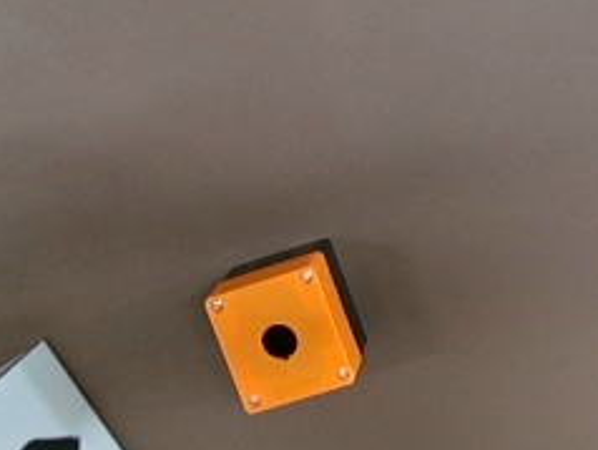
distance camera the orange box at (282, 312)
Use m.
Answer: Estimated at 0.59 meters.
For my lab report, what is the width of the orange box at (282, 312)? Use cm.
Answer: Approximately 8 centimeters.
